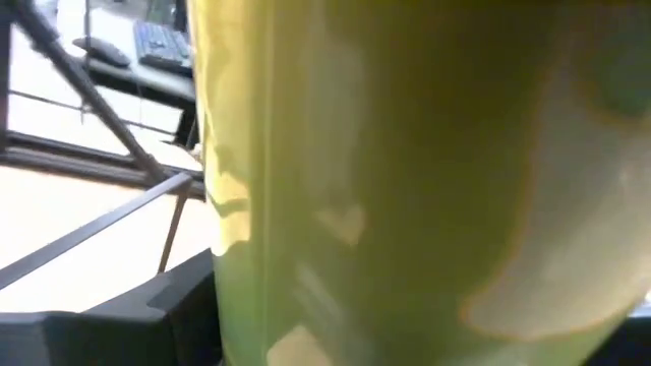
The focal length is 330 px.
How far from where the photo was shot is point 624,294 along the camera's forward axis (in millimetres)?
55

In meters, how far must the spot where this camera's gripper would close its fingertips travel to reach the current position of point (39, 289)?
0.40

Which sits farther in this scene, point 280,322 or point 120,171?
point 120,171

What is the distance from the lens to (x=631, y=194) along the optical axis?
47 mm

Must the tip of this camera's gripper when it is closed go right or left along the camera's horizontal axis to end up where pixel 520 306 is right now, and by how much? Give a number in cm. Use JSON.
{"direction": "right", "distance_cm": 2.1}

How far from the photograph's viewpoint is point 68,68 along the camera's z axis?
42.2 centimetres

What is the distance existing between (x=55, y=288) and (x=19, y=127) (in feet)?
1.05

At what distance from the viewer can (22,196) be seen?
1.412 ft

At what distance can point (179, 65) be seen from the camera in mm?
888

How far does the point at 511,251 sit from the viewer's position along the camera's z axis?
0.05 meters

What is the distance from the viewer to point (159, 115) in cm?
82.2

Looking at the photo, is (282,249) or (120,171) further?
(120,171)

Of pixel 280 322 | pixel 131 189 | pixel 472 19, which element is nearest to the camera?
pixel 472 19

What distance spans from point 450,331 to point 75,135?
69.5 centimetres

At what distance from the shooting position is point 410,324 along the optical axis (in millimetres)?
53

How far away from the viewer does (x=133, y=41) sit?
906mm

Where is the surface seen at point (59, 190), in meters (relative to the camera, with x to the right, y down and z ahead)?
(-0.376, 0.009, 0.465)

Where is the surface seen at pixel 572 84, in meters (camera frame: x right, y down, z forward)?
(0.031, -0.012, 0.040)

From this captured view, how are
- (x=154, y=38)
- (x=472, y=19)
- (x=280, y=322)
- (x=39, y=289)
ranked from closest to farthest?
(x=472, y=19) → (x=280, y=322) → (x=39, y=289) → (x=154, y=38)

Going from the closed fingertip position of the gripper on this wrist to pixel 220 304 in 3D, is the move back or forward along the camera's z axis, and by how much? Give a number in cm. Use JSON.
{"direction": "back", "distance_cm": 3.8}

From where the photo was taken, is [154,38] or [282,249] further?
[154,38]

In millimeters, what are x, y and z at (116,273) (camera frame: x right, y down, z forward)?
(-250, 108, 395)

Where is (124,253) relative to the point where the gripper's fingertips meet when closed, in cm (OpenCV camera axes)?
(-26.8, 7.2, 31.6)

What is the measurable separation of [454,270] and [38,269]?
0.22m

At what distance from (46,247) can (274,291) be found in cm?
19.9

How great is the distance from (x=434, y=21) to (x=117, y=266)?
468 mm

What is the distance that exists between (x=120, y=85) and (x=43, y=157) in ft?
1.11
